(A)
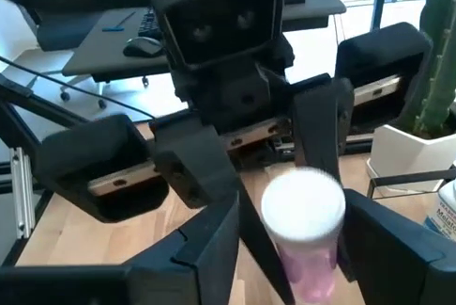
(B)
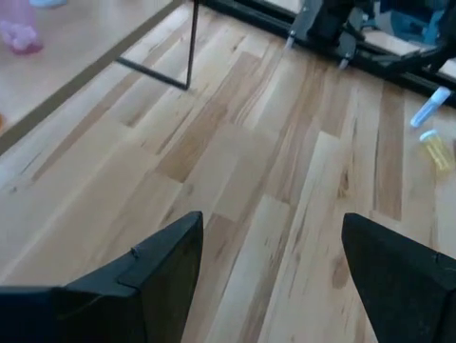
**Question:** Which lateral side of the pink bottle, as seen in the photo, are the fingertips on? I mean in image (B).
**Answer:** right

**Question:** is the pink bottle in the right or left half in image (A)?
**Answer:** right

